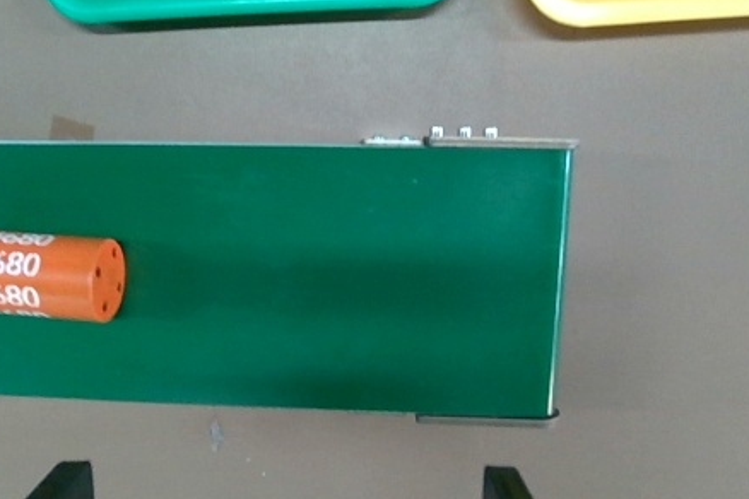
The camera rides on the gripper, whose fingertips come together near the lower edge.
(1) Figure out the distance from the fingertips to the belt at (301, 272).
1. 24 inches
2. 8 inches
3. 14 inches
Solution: 2. 8 inches
